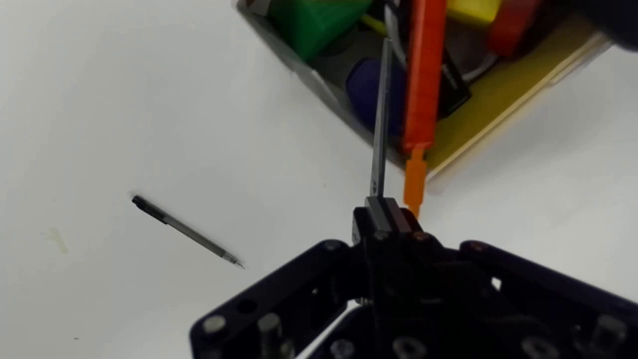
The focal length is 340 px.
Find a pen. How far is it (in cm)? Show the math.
Location: (187, 231)
Opposite edges: (132, 197), (243, 266)
Size in pixels = sqrt((243 - 132)^2 + (266 - 197)^2) = 131 px
Real size ≈ 14.9 cm
Depth = focal length * real size / size in pixels = 340 * 14.9 / 131 = 38.7 cm
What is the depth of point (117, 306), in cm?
45.9
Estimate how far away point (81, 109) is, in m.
0.357
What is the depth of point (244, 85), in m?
0.331
